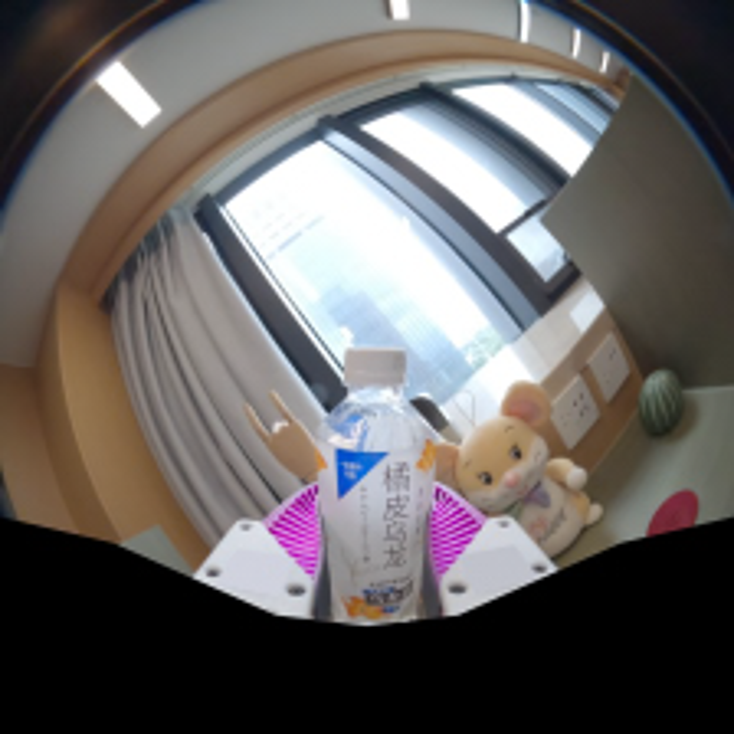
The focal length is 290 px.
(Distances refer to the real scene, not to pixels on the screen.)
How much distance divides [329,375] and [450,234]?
72.8 centimetres

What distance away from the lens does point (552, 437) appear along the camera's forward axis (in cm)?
36.0

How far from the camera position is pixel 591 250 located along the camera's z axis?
1.053ft

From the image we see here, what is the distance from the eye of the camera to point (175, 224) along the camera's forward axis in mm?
921

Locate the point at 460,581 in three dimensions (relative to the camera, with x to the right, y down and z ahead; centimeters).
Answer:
(2.7, 6.3, 6.3)

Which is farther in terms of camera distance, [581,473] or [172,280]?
[172,280]

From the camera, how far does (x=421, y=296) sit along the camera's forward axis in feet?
3.564

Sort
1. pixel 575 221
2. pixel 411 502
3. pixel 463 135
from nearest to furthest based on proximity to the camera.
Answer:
pixel 411 502, pixel 575 221, pixel 463 135

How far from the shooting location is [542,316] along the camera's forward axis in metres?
0.884

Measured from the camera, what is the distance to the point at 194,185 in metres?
0.947

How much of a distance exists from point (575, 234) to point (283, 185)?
1308 millimetres

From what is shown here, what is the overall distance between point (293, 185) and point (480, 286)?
3.269 feet

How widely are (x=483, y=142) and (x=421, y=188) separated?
2.136ft

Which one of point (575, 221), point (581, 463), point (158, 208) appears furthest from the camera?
point (158, 208)

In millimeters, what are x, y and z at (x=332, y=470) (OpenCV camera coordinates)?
(-14, 41, 106)

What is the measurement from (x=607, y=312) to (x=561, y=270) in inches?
27.62

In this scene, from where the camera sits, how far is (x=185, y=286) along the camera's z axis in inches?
33.66

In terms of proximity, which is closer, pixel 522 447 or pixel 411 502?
pixel 411 502

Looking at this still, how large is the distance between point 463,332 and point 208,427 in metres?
0.951

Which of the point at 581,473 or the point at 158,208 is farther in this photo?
the point at 158,208

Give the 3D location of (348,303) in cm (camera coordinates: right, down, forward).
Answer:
(-7.3, -24.2, 108.5)

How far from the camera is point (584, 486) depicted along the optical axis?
334mm

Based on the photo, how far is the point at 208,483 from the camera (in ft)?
2.210
